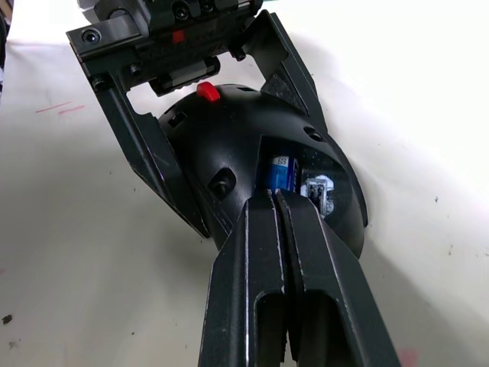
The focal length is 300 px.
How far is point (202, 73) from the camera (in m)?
0.154
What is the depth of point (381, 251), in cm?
12.2
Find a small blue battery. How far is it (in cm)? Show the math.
Pixel: (284, 167)
Endpoints: (268, 172), (297, 175)
Size in pixels = sqrt((297 - 268)^2 + (175 - 172)^2) = 29 px
Real size: about 1.1 cm
Distance from the camera = focal length * real size / size in pixels = 300 * 1.1 / 29 = 11.4 cm
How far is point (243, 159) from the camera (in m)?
0.108
